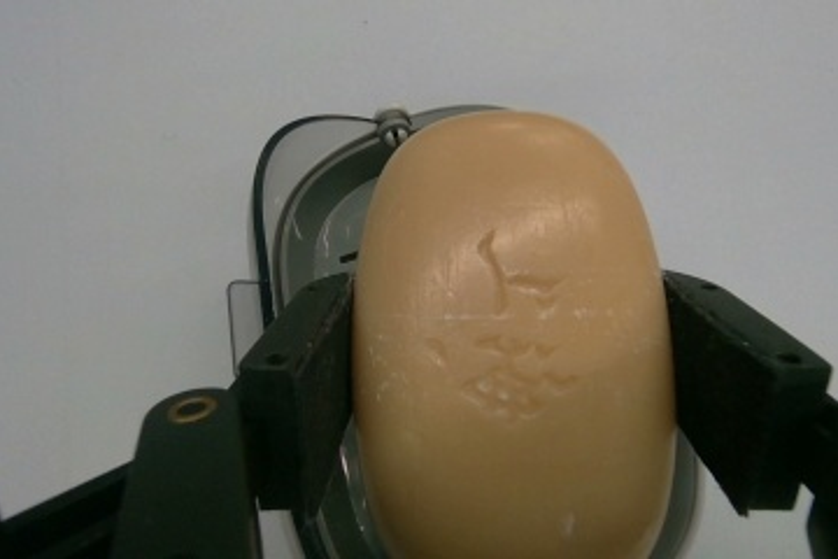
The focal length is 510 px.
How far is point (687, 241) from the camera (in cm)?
18.2
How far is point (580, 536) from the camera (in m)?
0.074
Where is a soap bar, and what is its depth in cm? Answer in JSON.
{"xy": [515, 385], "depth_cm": 7.7}
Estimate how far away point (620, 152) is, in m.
0.198
